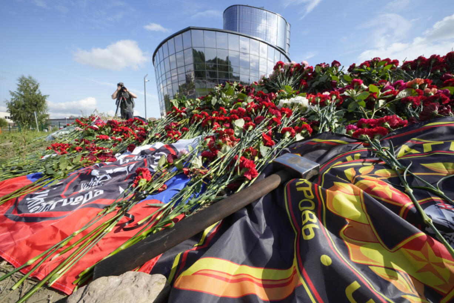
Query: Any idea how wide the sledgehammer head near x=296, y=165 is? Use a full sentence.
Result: The estimated width of the sledgehammer head near x=296, y=165 is 67 mm.
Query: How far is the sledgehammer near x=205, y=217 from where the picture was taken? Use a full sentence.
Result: The depth at the sledgehammer near x=205, y=217 is 565 mm.
